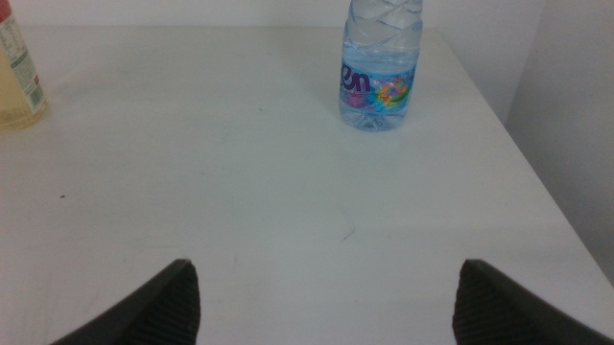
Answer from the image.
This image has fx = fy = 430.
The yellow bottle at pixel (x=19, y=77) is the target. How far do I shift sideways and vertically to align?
10.1 inches left and 0.7 inches up
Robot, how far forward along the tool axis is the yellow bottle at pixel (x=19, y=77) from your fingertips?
11.1 inches
